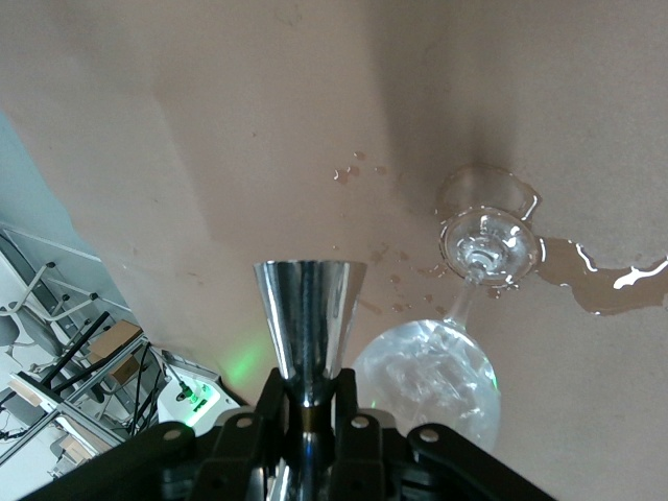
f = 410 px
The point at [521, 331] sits 0.32 m from the camera.
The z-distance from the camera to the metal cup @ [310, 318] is 0.13 m.
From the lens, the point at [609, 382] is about 0.31 m away.
